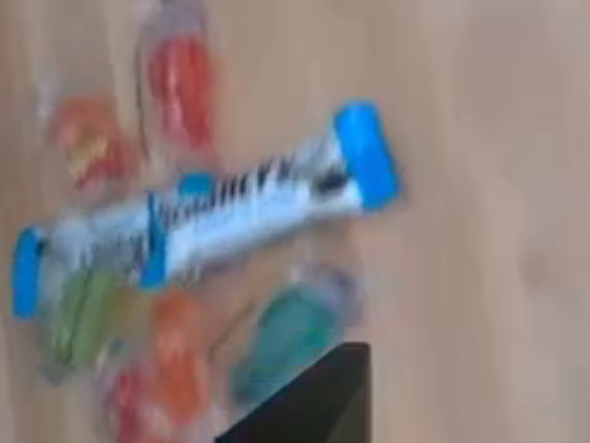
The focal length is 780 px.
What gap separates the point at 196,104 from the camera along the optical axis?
0.941ft

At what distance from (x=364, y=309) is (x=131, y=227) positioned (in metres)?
0.09

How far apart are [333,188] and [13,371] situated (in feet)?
0.53

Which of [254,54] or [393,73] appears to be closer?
[393,73]

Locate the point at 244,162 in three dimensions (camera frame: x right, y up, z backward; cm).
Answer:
(-1.6, 2.0, -27.3)

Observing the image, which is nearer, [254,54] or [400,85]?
[400,85]

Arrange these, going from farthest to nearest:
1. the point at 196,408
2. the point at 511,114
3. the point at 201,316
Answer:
1. the point at 201,316
2. the point at 196,408
3. the point at 511,114

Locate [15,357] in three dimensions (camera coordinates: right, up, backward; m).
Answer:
(-0.105, -0.053, -0.324)

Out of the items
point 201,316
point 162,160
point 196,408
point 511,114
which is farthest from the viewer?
point 162,160

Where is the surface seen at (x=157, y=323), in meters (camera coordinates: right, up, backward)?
(-0.043, -0.033, -0.265)

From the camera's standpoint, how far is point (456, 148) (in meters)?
0.23

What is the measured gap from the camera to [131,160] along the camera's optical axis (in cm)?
29.8

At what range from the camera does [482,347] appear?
0.701 feet

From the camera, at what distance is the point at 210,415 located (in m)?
0.24

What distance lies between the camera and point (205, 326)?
0.26 metres

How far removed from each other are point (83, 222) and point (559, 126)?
0.579 feet

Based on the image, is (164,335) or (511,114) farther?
(164,335)

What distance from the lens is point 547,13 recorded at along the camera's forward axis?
0.716 ft

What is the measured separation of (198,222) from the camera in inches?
10.07

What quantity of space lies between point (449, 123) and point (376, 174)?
26mm

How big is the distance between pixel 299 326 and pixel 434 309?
4.1 cm

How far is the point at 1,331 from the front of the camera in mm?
332

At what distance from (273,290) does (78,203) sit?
0.10 m
